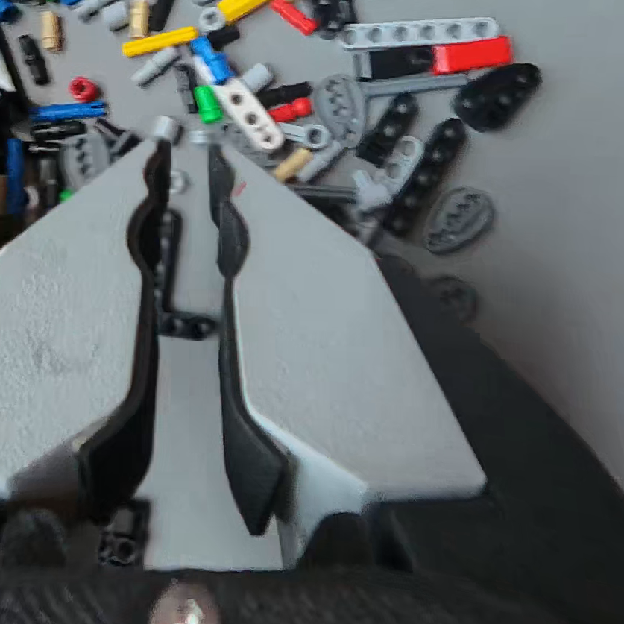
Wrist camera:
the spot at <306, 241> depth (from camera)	10.0 centimeters
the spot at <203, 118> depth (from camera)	17.7 centimeters
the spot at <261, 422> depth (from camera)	7.4 centimeters
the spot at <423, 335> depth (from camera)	8.8 centimeters
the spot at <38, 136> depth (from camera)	17.1 centimeters
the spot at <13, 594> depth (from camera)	5.3 centimeters
